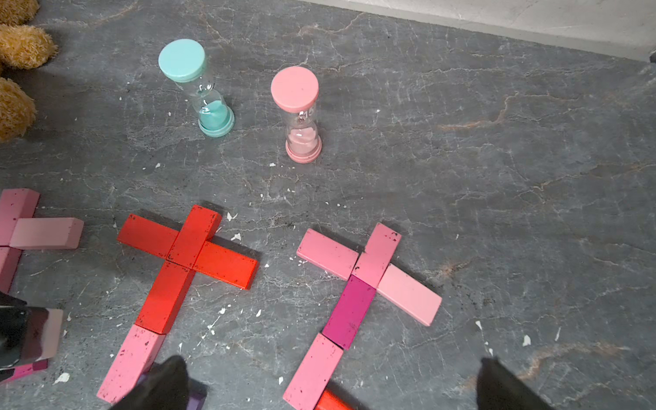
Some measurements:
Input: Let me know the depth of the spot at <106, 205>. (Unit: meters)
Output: 0.342 m
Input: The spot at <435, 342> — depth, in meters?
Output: 0.285 m
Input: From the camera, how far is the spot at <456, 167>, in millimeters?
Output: 347 mm
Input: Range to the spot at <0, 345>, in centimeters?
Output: 17.1 cm
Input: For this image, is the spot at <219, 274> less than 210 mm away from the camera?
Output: no
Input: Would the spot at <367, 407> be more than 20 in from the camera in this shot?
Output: no
